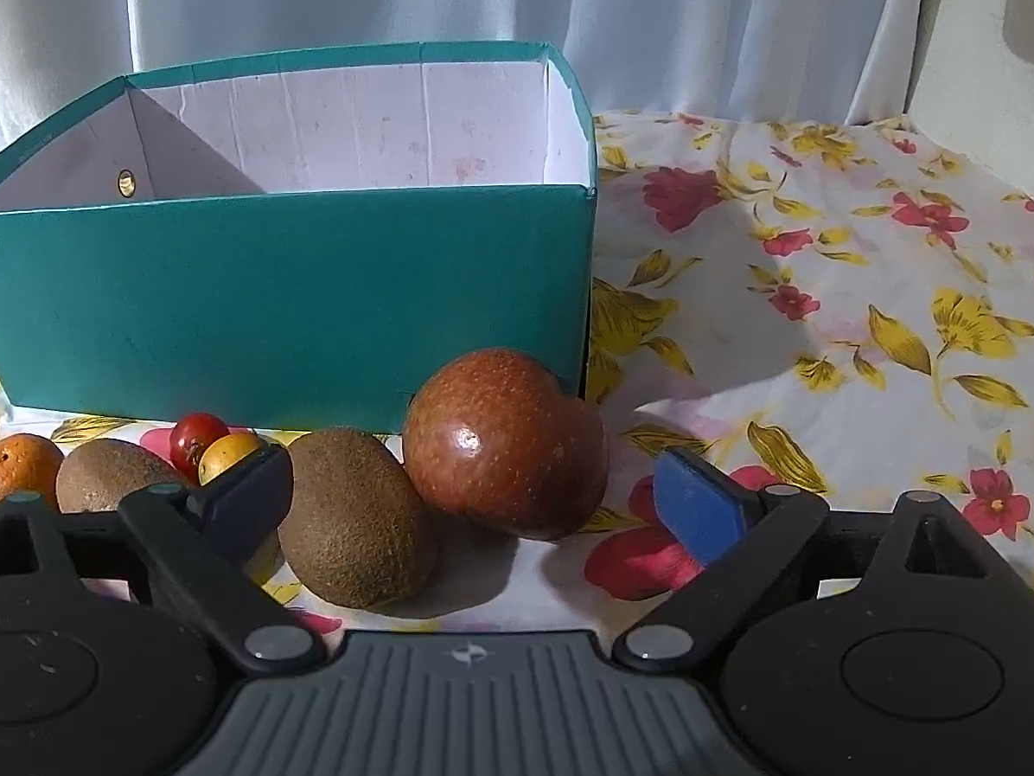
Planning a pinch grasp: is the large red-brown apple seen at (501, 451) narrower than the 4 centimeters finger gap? No
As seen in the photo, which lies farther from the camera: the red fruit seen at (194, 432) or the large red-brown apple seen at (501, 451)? The red fruit
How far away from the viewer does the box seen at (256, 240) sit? Approximately 20.4 centimeters
